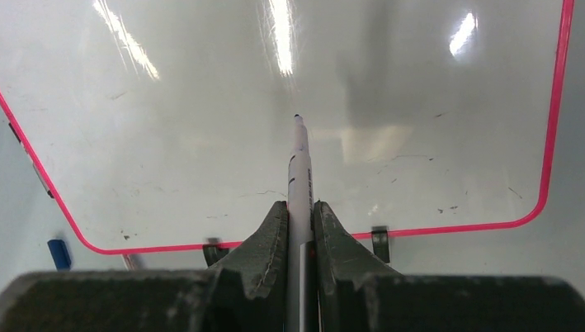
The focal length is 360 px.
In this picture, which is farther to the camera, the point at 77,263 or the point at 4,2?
the point at 77,263

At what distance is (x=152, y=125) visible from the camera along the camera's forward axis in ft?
0.93

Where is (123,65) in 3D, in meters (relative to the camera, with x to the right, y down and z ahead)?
(-0.124, -0.074, 0.264)

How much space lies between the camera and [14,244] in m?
0.42

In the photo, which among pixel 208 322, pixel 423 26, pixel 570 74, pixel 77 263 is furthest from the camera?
pixel 77 263

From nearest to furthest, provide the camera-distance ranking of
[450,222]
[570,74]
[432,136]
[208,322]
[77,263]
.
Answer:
[208,322]
[432,136]
[450,222]
[570,74]
[77,263]

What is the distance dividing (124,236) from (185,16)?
0.22 meters

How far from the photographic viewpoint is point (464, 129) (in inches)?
9.61

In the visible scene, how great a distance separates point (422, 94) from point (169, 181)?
214 mm

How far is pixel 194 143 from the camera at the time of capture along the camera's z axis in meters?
0.28

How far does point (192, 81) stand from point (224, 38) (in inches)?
1.61

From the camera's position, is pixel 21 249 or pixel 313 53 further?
pixel 21 249

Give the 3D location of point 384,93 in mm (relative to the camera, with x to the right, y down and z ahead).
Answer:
(63, -50, 242)

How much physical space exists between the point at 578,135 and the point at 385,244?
0.20 meters

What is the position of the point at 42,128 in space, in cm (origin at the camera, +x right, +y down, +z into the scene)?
(-21.0, -3.1, 30.2)

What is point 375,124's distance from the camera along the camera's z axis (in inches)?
9.96

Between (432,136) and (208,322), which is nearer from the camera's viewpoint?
(208,322)

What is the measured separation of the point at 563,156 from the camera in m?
0.30

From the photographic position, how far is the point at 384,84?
0.24 meters

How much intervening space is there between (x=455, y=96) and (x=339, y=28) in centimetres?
9.0

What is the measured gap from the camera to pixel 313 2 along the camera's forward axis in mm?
223

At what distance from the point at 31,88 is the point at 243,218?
0.648 ft

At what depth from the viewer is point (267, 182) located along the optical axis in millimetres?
290
